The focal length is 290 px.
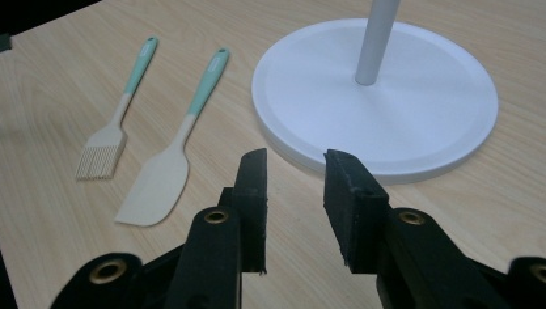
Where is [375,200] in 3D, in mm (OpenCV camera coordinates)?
(26, 12, 74)

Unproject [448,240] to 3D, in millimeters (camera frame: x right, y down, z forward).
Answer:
(39, 19, 63)

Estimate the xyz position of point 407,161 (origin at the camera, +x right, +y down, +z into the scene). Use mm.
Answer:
(96, 5, 202)

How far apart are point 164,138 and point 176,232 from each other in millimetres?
91

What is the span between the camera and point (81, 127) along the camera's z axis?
265 millimetres

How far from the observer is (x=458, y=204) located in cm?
19.2

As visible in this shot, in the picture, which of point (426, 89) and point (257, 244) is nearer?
point (257, 244)

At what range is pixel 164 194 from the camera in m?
0.213

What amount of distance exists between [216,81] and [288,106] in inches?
3.37

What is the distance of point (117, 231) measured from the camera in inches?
7.86

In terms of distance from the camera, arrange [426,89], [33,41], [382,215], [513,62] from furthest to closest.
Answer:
[33,41]
[513,62]
[426,89]
[382,215]

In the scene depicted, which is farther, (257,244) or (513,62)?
(513,62)

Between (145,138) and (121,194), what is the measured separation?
0.056 meters

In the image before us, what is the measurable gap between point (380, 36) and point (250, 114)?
12.3 centimetres

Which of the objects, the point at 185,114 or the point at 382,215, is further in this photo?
the point at 185,114

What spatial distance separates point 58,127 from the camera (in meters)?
0.267

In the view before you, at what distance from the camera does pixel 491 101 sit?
0.754 ft

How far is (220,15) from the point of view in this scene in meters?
0.373

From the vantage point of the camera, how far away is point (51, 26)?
0.390 metres

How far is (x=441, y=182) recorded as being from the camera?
0.203m

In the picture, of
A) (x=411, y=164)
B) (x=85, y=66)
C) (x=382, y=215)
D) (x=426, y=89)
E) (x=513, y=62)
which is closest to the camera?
(x=382, y=215)

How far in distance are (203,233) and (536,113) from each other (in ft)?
0.961
